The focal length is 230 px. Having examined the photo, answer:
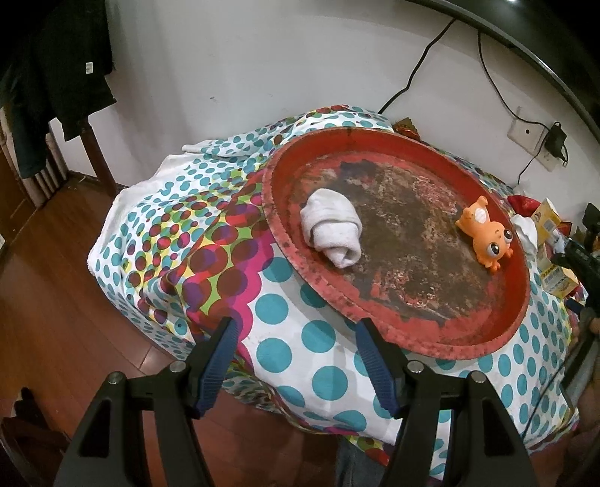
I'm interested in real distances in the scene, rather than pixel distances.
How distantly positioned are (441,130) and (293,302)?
483 mm

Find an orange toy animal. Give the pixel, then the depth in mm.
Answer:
[486, 232], 192 mm

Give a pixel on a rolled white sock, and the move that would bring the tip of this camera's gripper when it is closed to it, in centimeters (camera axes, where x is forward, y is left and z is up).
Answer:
(332, 232), offset (4.3, -2.8, 5.5)

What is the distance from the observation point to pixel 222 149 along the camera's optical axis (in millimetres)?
525

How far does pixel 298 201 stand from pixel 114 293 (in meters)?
0.366

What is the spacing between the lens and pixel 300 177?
10.29 inches

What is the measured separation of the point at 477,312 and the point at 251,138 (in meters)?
0.572

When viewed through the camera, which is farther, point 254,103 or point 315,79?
point 254,103

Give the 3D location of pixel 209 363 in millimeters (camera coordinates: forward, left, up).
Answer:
(77, 33, -40)

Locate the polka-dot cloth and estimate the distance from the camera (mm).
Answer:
[293, 375], 139 mm

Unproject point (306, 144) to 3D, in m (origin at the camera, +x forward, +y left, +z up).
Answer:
(0.262, -0.013, 0.143)

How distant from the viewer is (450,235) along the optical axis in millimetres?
230

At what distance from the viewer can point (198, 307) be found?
0.163 m

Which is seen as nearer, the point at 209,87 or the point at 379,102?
the point at 379,102

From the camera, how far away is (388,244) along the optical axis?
21.2cm

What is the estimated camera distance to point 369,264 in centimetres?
19.5

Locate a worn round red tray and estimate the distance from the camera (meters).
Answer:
(409, 250), 0.210 meters

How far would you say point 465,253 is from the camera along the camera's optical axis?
216 mm

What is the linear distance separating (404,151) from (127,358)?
3.391 feet

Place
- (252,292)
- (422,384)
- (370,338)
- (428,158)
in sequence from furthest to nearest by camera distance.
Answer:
1. (428,158)
2. (252,292)
3. (370,338)
4. (422,384)

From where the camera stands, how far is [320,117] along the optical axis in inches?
14.26
